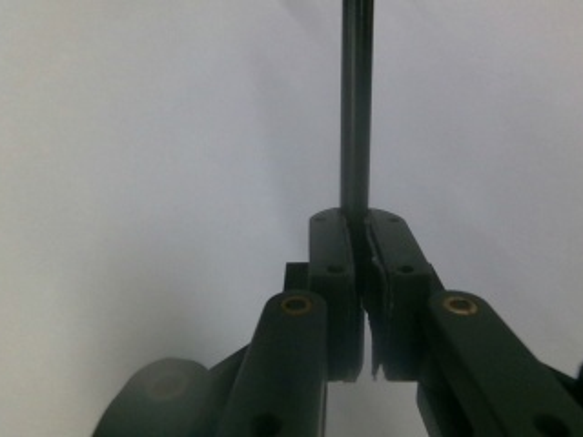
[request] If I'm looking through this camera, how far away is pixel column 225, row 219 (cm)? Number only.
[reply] 16.8
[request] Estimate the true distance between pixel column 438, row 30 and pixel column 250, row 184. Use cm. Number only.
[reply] 12.4
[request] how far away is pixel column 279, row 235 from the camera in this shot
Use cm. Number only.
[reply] 16.2
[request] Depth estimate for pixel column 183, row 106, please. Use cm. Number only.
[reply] 19.2
